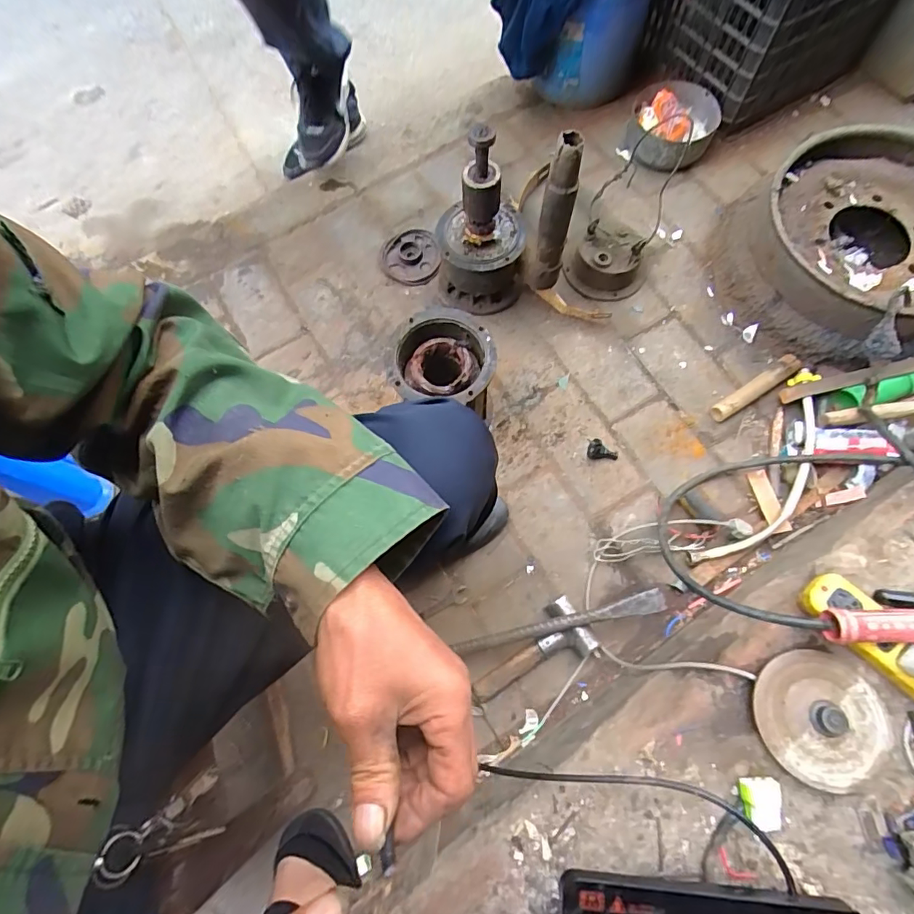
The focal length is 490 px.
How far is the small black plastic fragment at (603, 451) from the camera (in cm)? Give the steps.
Edge pixels: (586, 455), (618, 455)
Actual size ≈ 5.6 cm
Size in the image = 618 - 586 = 32 px
Depth = focal length * actual size / size in the image = 490 * 5.6 / 32 = 85.8 cm
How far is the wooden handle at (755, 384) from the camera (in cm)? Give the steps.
Edge pixels: (712, 419), (798, 358)
Actual size ≈ 18.7 cm
Size in the image = sqrt((798 - 712)^2 + (419 - 358)^2) = 105 px
Depth = focal length * actual size / size in the image = 490 * 18.7 / 105 = 87.3 cm
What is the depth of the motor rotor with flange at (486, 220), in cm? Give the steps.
Edge pixels: (475, 126), (488, 315)
Actual size ≈ 32.4 cm
Size in the image = sqrt((488 - 475)^2 + (315 - 126)^2) = 189 px
Depth = focal length * actual size / size in the image = 490 * 32.4 / 189 = 84.0 cm
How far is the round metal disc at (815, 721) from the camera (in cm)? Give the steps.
Edge pixels: (823, 651), (823, 792)
Actual size ≈ 16.2 cm
Size in the image = 792 - 651 = 141 px
Depth = focal length * actual size / size in the image = 490 * 16.2 / 141 = 56.3 cm
